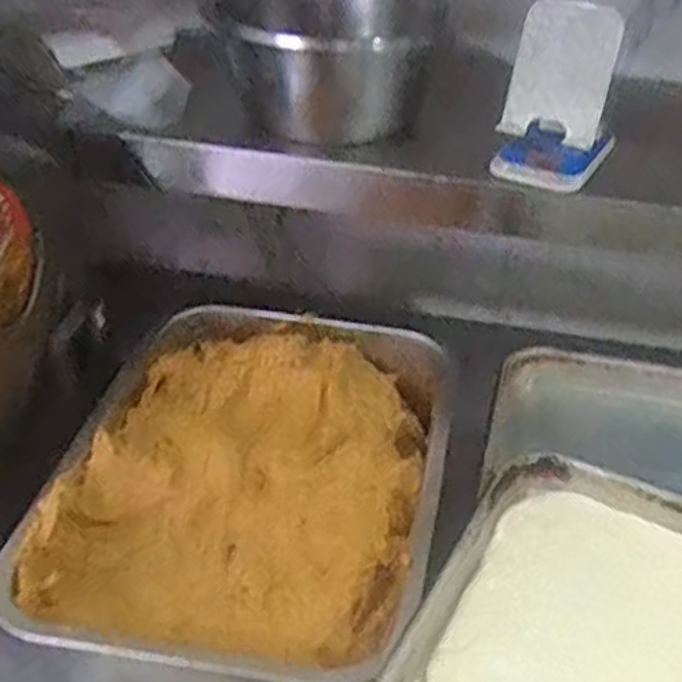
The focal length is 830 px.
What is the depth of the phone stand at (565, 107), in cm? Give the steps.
Edges: (585, 1), (543, 189)
Actual span ≈ 14.4 cm
Apparent span = sqrt((585 - 543)^2 + (189 - 1)^2) = 193 px
Distance from the camera = focal length * actual span / apparent span = 830 * 14.4 / 193 = 61.9 cm
